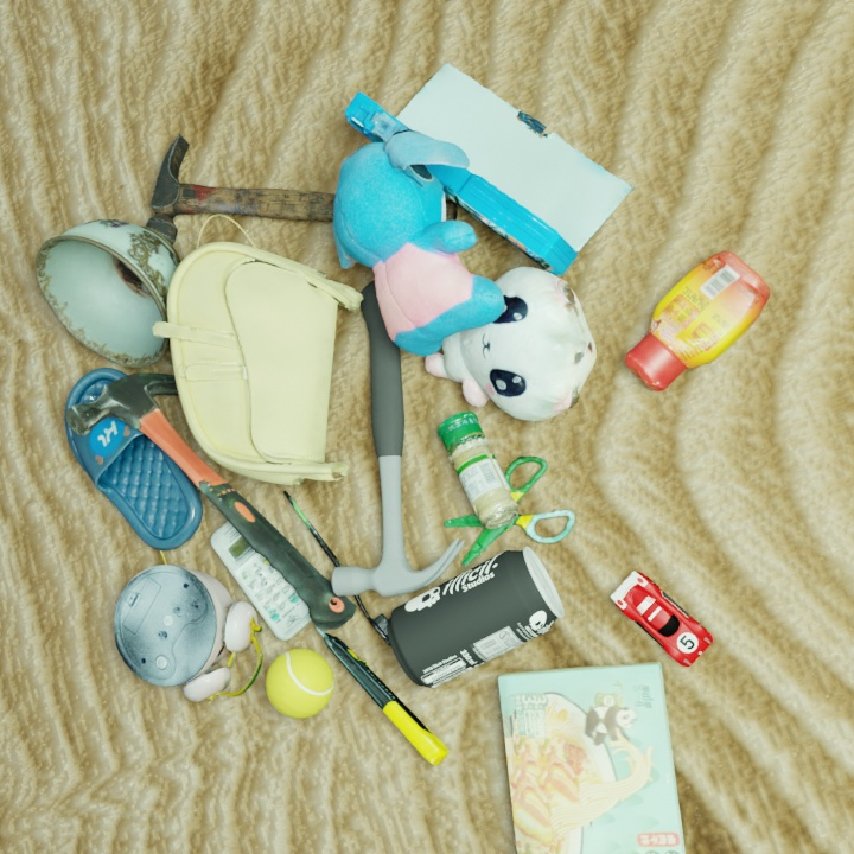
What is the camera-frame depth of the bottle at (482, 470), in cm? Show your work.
Edge pixels: (452, 415), (504, 525)
Physical size parallel to the image plane ≈ 11.3 cm
Apparent size = √((504 − 452)² + (525 − 415)²) = 122 px
Focal length ≈ 1090 px
Depth = focal length × physical size / apparent size = 1090 × 11.3 / 122 = 101.0 cm
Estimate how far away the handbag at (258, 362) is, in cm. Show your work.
Edge pixels: (258, 248), (258, 479)
Physical size parallel to the image plane ≈ 22.3 cm
Apparent size = 479 − 248 = 231 px
Depth = focal length × physical size / apparent size = 1090 × 22.3 / 231 = 105.2 cm
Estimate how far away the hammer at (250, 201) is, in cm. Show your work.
Edge pixels: (163, 156), (331, 221)
Physical size parallel to the image plane ≈ 18.4 cm
Apparent size = √((331 − 163)² + (221 − 156)²) = 180 px
Depth = focal length × physical size / apparent size = 1090 × 18.4 / 180 = 111.4 cm
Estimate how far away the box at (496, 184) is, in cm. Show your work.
Edge pixels: (360, 93), (580, 250)
Physical size parallel to the image plane ≈ 25.4 cm
Apparent size = √((580 − 360)² + (250 − 93)²) = 270 px
Depth = focal length × physical size / apparent size = 1090 × 25.4 / 270 = 102.5 cm
